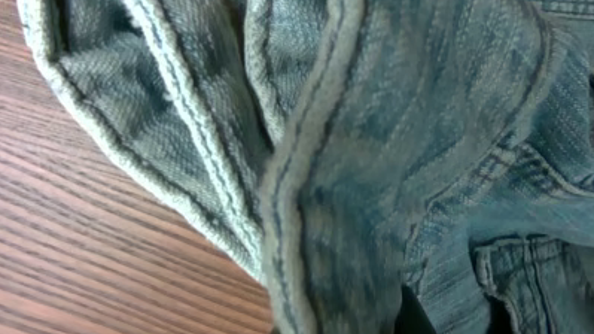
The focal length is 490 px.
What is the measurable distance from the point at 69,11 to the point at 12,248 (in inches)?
5.99

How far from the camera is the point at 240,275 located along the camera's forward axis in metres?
0.232

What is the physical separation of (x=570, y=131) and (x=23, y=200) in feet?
0.708

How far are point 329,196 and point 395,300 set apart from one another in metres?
0.022

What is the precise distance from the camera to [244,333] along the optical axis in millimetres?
246

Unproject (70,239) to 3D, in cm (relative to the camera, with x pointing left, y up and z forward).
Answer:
(9.8, -3.1, 22.8)

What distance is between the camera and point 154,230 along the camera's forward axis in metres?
0.224

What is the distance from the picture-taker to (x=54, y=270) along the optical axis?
0.235 meters

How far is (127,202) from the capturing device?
0.718 ft

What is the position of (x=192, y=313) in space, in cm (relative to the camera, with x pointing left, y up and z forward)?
(4.9, -7.0, 24.2)

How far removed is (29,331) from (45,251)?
0.158ft

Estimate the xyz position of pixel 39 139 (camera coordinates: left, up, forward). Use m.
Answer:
(0.103, 0.012, 0.209)

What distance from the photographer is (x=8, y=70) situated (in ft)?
0.650

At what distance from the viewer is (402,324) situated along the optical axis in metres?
0.076

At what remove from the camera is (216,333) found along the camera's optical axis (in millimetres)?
246

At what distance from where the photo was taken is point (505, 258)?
0.550 feet
